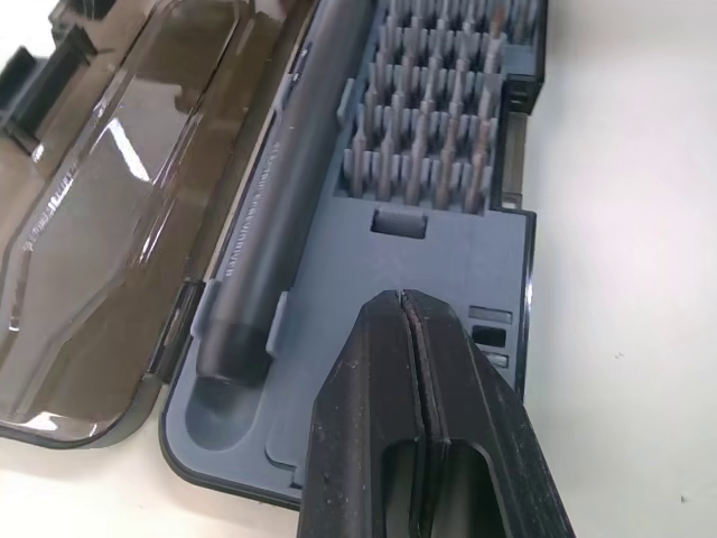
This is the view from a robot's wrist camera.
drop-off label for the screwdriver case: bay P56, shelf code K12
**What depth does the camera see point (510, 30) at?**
0.140 meters

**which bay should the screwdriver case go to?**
the screwdriver case should go to bay P56.

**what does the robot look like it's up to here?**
working with a screwdriver kit

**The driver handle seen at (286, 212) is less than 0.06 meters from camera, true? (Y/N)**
N

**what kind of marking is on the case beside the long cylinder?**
small raised lettering

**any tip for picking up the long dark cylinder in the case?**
grip it across its narrow width

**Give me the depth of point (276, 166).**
0.113 meters

